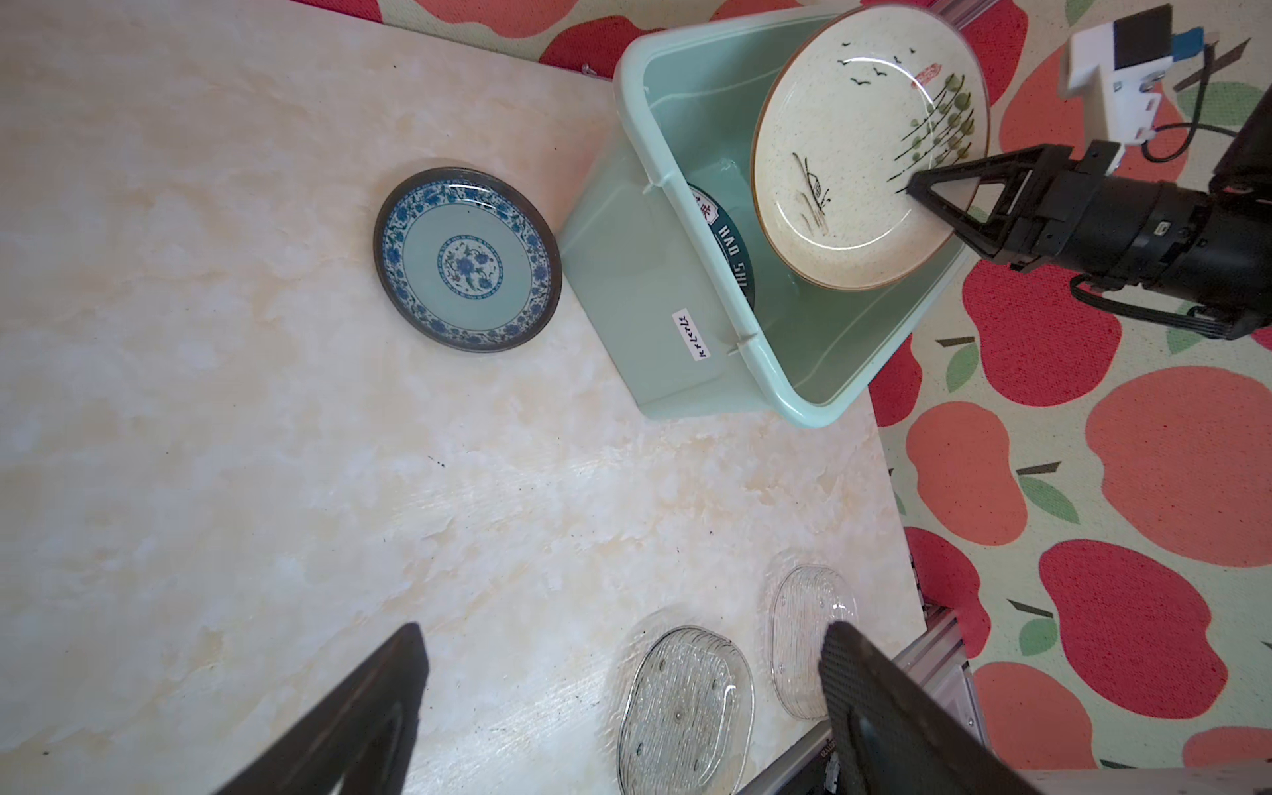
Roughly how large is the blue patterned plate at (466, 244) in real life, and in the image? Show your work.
Real size ≈ 14.8 cm
Edge pixels: (407, 319), (526, 200)
Apparent size = √((526 − 407)² + (319 − 200)²) = 168 px
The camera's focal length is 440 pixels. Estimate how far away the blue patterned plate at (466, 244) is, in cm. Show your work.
Distance = focal length × real size / apparent size = 440 × 14.8 / 168 = 38.8 cm
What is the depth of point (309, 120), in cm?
34.3
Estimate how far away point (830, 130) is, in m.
0.334
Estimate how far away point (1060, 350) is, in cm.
51.7
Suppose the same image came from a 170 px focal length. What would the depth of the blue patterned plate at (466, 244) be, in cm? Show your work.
Distance = focal length × real size / apparent size = 170 × 14.8 / 168 = 15.0 cm
